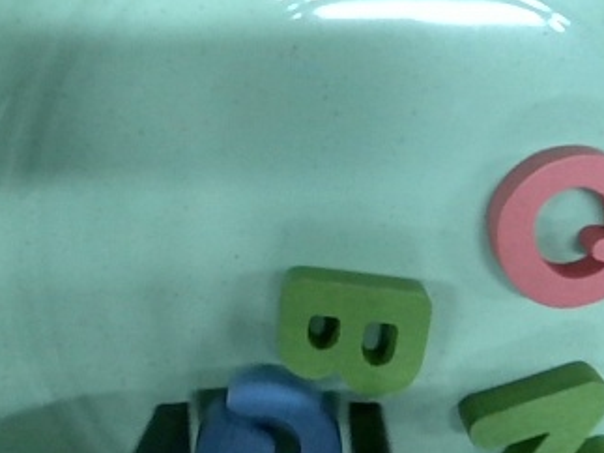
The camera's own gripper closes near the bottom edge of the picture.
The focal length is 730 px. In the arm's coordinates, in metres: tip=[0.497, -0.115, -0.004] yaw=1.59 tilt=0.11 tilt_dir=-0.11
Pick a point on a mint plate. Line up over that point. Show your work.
Mint plate: at (51, 195)
Where the gripper would land: (267, 442)
Error right in the picture ≈ -0.041 m
Error up in the picture ≈ 0.060 m
Picture right, in the arm's axes = (cos(yaw), sin(yaw)) = (cos(1.59), sin(1.59)) = (-0.019, 1.000)
Picture up, in the arm's axes = (-sin(yaw), cos(yaw)) = (-1.000, -0.019)
Move = error right · picture right + error up · picture up = -0.041 · (-0.019, 1.000) + 0.060 · (-1.000, -0.019) = (-0.059, -0.042) m
Goal = tip + move = (0.497, -0.115) + (-0.059, -0.042) = (0.438, -0.157) m
Length of the move = √((-0.059)² + (-0.042)²) = 0.072 m
Lined up before the move (within 0.02 m)? 0.072 ≥ 0.02, so no
